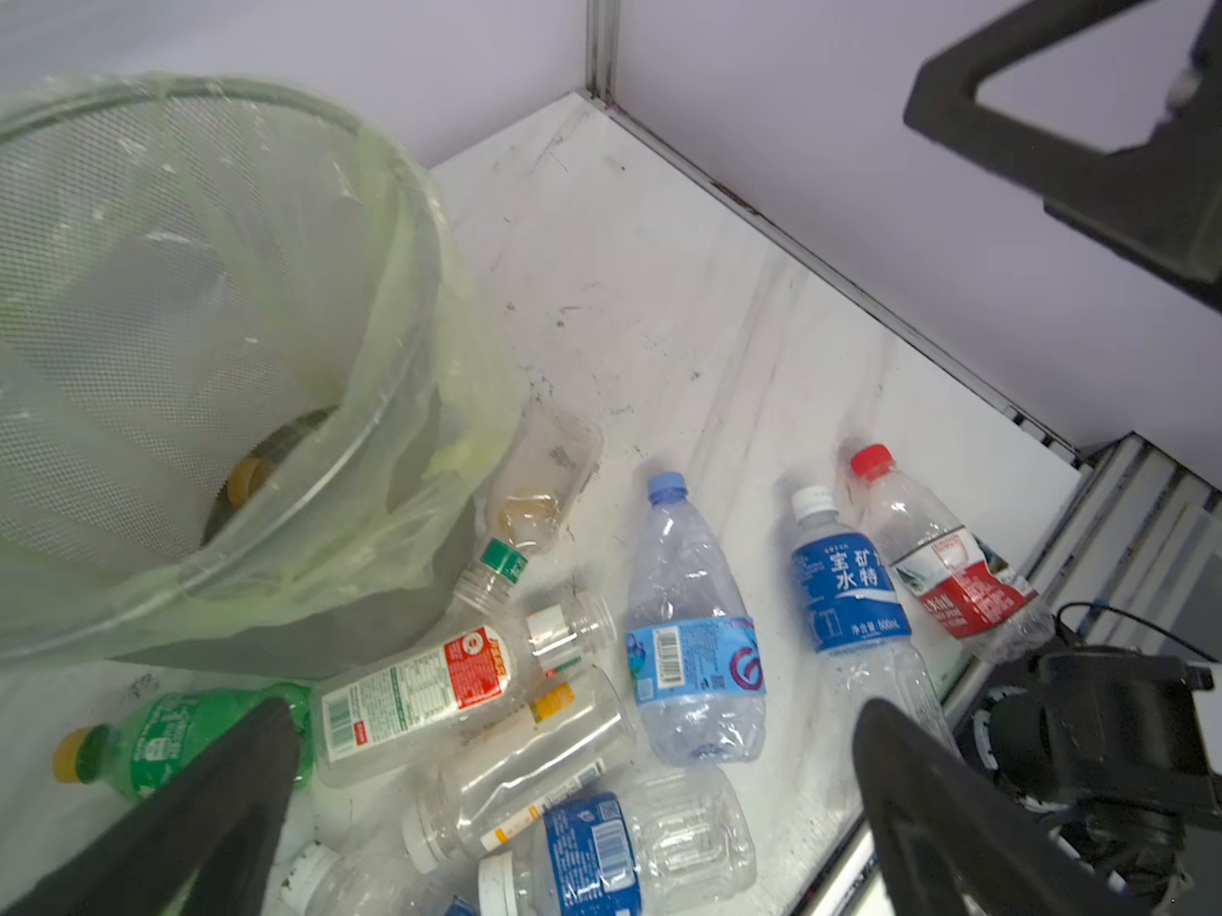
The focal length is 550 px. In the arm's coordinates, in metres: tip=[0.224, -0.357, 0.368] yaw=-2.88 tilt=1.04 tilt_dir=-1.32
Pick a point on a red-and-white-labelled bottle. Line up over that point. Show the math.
Red-and-white-labelled bottle: at (421, 692)
Going straight down, the gripper lands at: (566, 781)
Offset right in the picture ≈ -0.092 m
Offset up in the picture ≈ 0.045 m
Picture right, in the arm's axes = (cos(yaw), sin(yaw)) = (cos(-2.88), sin(-2.88)) = (-0.966, -0.259)
Picture up, in the arm's axes = (-sin(yaw), cos(yaw)) = (0.259, -0.966)
Move = offset right * picture right + offset up * picture up = -0.092 * (-0.966, -0.259) + 0.045 * (0.259, -0.966) = (0.101, -0.020) m
Goal = tip + move = (0.224, -0.357) + (0.101, -0.020) = (0.325, -0.377) m
Length of the move = sqrt(0.101^2 + (-0.020)^2) = 0.103 m
Lined up to begin with (within 0.02 m)? 0.103 >= 0.02, so no
